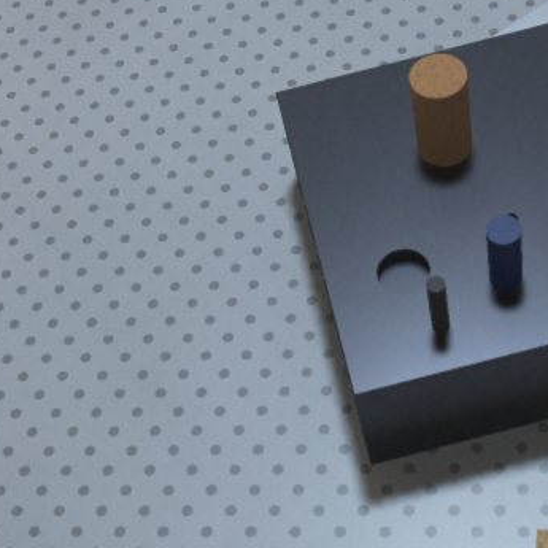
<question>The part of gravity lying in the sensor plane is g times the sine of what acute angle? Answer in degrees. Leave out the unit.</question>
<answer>34</answer>
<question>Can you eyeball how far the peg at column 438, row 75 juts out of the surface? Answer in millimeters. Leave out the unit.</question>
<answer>33</answer>
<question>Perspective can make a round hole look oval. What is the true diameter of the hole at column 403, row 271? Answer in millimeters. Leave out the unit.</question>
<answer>16</answer>
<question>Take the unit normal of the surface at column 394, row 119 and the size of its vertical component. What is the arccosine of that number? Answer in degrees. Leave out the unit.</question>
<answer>0</answer>
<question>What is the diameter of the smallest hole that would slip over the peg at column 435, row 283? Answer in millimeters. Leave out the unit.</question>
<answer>5</answer>
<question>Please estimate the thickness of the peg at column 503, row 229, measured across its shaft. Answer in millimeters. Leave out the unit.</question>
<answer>10</answer>
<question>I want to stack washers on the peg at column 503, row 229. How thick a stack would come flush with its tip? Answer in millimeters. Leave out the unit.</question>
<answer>24</answer>
